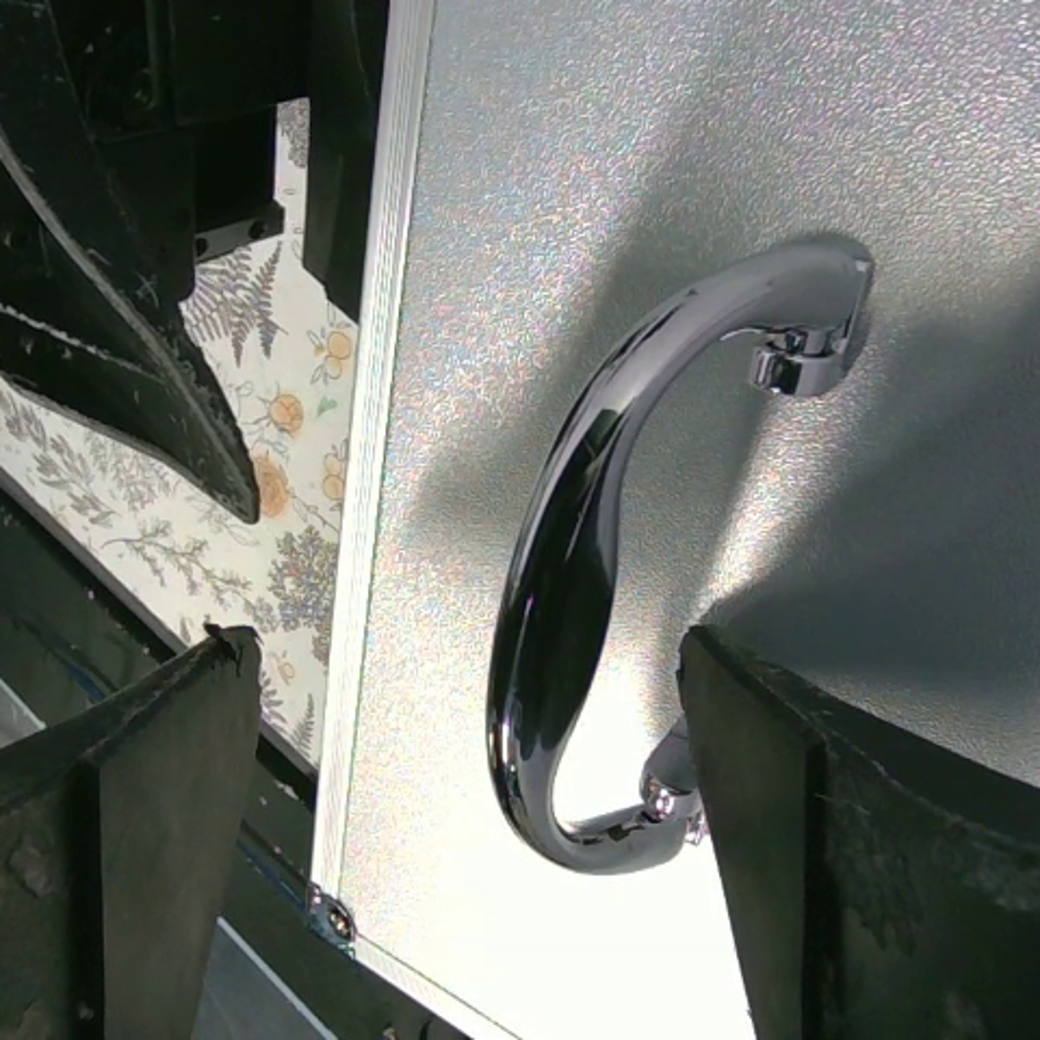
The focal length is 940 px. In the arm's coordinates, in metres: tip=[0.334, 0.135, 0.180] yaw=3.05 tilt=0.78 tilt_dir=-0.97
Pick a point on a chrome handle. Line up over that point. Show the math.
Chrome handle: at (783, 293)
Where the gripper would land: (535, 604)
Error right in the image ≈ 0.041 m
Error up in the image ≈ 0.055 m
Image right, in the arm's axes = (cos(yaw), sin(yaw)) = (cos(3.05), sin(3.05)) = (-0.996, 0.091)
Image up, in the arm's axes = (-sin(yaw), cos(yaw)) = (-0.091, -0.996)
Move = error right × image right + error up × image up = 0.041 × (-0.996, 0.091) + 0.055 × (-0.091, -0.996) = (-0.046, -0.051) m
New position = tip + move = (0.334, 0.135) + (-0.046, -0.051) = (0.288, 0.084) m
Distance to move = √((-0.046)² + (-0.051)²) = 0.069 m
Lined up already (within 0.02 m)? 0.069 ≥ 0.02, so no
